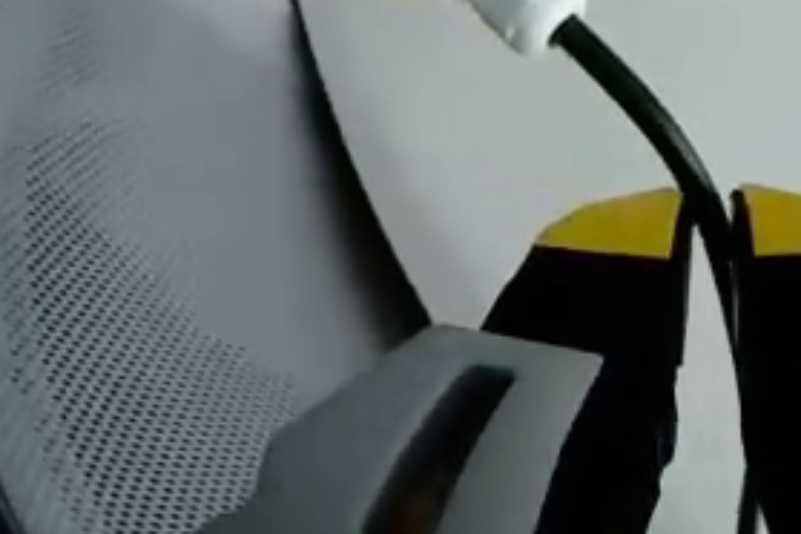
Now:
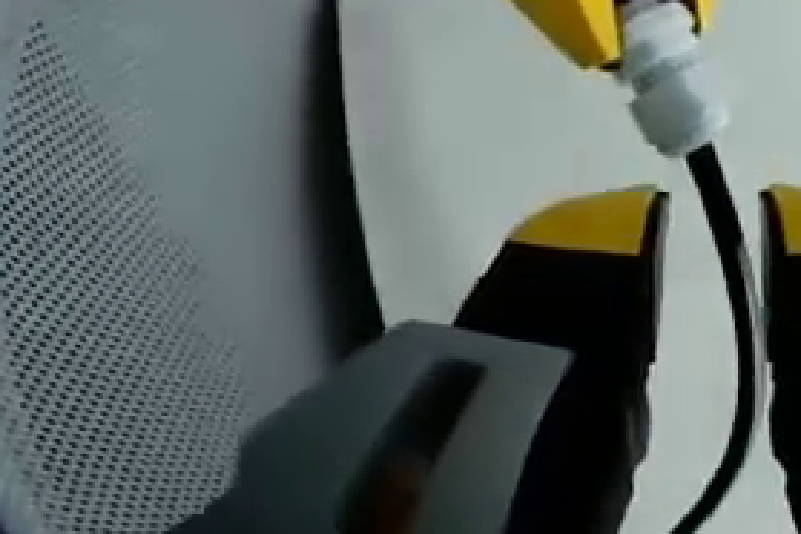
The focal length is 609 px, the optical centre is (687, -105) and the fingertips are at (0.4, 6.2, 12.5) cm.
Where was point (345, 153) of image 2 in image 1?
[364, 195]
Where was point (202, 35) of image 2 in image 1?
[197, 120]
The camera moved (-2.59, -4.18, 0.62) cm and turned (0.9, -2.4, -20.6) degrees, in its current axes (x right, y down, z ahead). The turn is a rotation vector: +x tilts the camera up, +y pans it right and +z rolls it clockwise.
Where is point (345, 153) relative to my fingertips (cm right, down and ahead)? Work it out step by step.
Same point in image 1: (364, 195)
Lens distortion: too large to triangulate
Depth ≈ 23.8 cm
Right of the camera ≈ -16.2 cm
Down from the camera ≈ 12.3 cm
From the fingertips = (right, down, depth) - fingertips = (-16.2, 12.3, 23.8) - (0.4, 6.2, 12.5) = (-16.6, 6.1, 11.3) cm
Would closing now pinch that exact spot? no
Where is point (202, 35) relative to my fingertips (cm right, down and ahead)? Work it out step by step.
Same point in image 1: (197, 120)
Lens distortion: too large to triangulate
Depth ≈ 19.6 cm
Right of the camera ≈ -20.9 cm
Down from the camera ≈ 6.0 cm
From the fingertips = (right, down, depth) - fingertips = (-20.9, 6.0, 19.6) - (0.4, 6.2, 12.5) = (-21.3, -0.2, 7.1) cm
Would closing now pinch that exact spot? no
